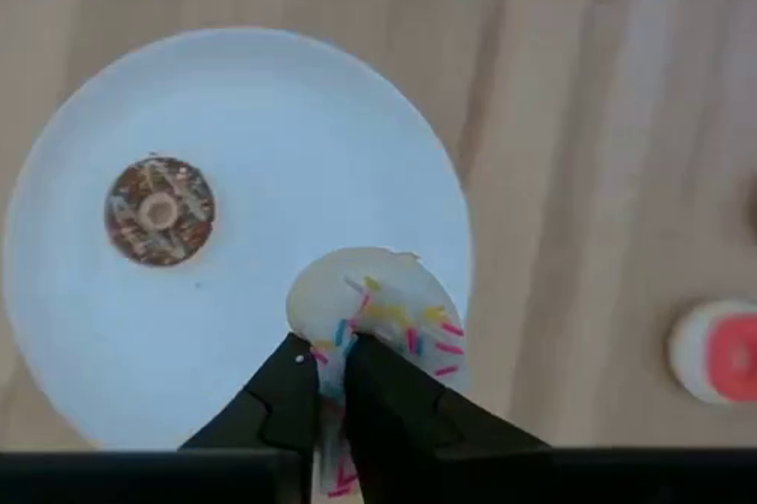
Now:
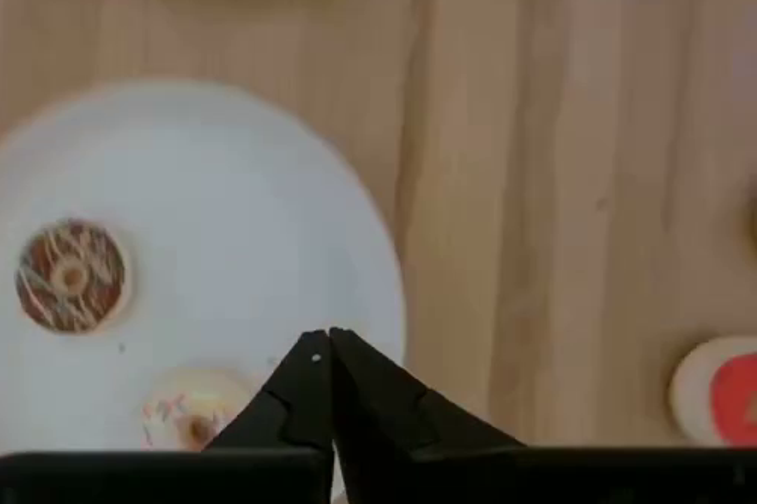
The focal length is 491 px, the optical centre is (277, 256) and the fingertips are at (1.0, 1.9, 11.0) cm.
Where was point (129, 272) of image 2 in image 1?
[217, 211]
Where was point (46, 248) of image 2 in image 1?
[139, 181]
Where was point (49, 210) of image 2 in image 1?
[134, 145]
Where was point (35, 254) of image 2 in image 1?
[128, 186]
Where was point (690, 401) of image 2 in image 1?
[686, 354]
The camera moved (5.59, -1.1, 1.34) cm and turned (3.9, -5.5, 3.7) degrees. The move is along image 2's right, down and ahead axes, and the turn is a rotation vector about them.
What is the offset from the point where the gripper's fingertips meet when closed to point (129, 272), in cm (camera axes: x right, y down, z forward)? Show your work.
Same point in image 1: (217, 211)
Lens distortion: small
Without the rotation = (217, 211) rotated by (-3.9, 5.5, -3.7) degrees = (263, 247)
Disparity in x = 263 - 129 = 134 px
Pixels from centre = 263 - 277 = -14 px
Depth = (focal length * move right - pixels from centre * move ahead) / disparity = (491 * 5.59 - (-14) * 1.34) / 134 = (2744.69 - (-18.76)) / 134 = 2763.45 / 134 = 20.6 cm
Right of the camera = (x - centre x) * depth / focal length = (129 - 277) * 20.6 / 491 = -6.2 cm
Down from the camera = (y - centre y) * depth / focal length = (272 - 256) * 20.6 / 491 = 0.7 cm
Offset = (right, down, depth) - fingertips = (-6.2, 0.7, 20.6) - (1.0, 1.9, 11.0) = (-7.2, -1.2, 9.6) cm
Is that point where the fingertips would close? no
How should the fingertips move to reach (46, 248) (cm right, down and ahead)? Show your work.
Same point in image 1: (139, 181)
Lens distortion: small
Without the rotation = (139, 181) rotated by (-3.9, 5.5, -3.7) degrees = (186, 223)
Disparity in x = 186 - 46 = 140 px
Pixels from centre = 186 - 277 = -91 px
Depth = (focal length * move right - pixels from centre * move ahead) / disparity = (491 * 5.59 - (-91) * 1.34) / 140 = (2744.69 - (-121.94)) / 140 = 2866.63 / 140 = 20.5 cm
Right of the camera = (x - centre x) * depth / focal length = (46 - 277) * 20.5 / 491 = -9.6 cm
Down from the camera = (y - centre y) * depth / focal length = (248 - 256) * 20.5 / 491 = -0.3 cm
Offset = (right, down, depth) - fingertips = (-9.6, -0.3, 20.5) - (1.0, 1.9, 11.0) = (-10.6, -2.2, 9.5) cm
Is that point where the fingertips would close? no
